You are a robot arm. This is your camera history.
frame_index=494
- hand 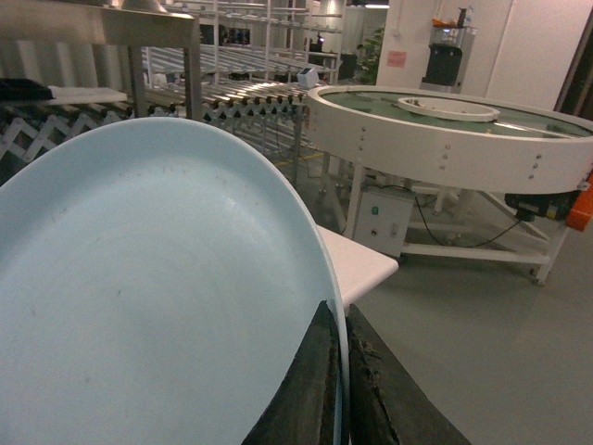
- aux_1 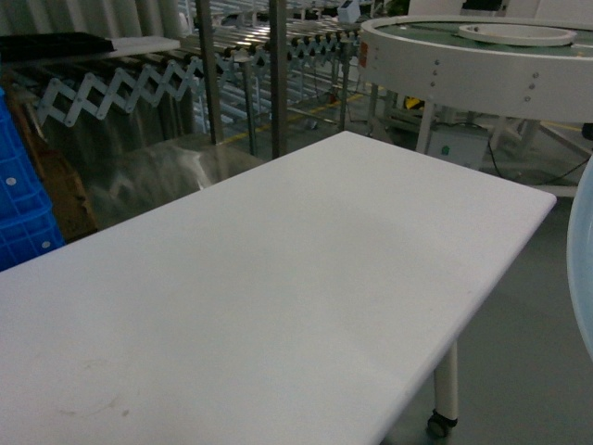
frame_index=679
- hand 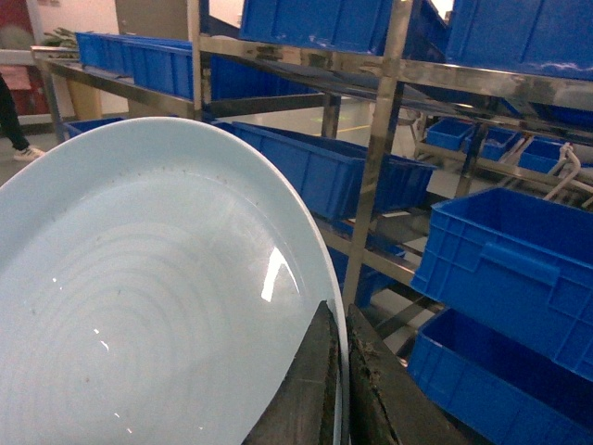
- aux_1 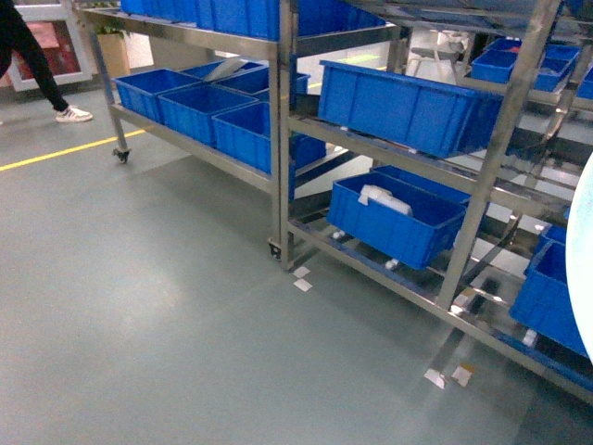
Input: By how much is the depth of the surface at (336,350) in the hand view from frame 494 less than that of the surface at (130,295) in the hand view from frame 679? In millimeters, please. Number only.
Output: 54
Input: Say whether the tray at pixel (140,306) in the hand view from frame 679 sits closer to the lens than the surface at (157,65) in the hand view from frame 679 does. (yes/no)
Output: yes
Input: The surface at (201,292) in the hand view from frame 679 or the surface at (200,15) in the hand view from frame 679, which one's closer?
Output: surface at (201,292) in the hand view from frame 679
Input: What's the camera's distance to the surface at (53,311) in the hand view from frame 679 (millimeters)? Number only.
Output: 140
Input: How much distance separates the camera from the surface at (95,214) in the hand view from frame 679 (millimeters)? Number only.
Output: 150
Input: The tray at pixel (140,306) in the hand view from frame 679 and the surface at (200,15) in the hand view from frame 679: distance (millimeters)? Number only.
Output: 1135
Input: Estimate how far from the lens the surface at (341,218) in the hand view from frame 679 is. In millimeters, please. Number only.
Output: 1022
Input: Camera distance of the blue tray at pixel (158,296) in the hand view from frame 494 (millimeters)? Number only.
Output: 131
